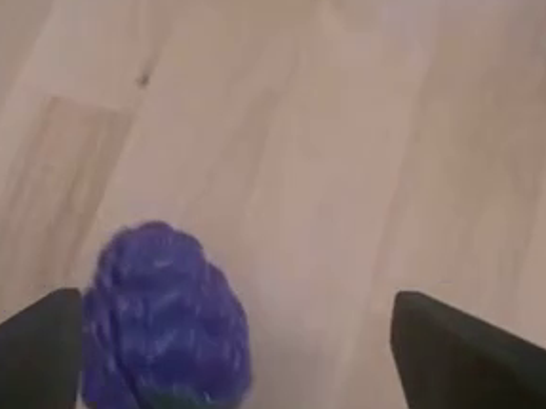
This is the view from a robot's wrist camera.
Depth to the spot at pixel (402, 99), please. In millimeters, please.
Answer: 225 millimeters, roughly.
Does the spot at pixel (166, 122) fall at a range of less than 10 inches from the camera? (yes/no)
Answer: yes
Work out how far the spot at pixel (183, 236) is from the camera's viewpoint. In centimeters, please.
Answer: Depth: 16.8 centimeters.
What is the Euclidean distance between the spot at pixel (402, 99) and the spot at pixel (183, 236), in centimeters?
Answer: Around 10.0 centimeters, point to point.
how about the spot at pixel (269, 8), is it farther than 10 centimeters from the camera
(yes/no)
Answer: yes
